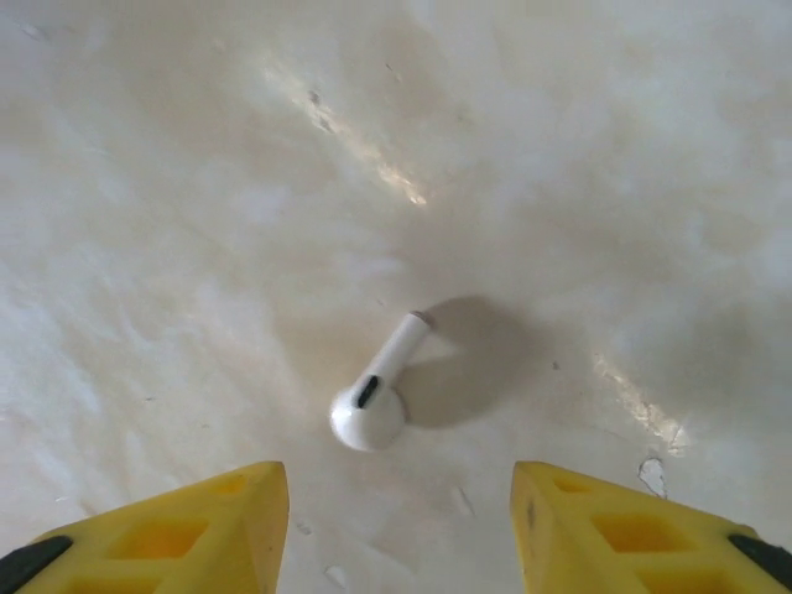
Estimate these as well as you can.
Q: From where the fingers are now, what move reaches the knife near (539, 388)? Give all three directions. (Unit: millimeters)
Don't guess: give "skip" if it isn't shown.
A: skip
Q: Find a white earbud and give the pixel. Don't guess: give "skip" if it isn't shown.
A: (369, 404)
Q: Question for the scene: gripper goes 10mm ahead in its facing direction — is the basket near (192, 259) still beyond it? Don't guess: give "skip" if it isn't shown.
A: skip
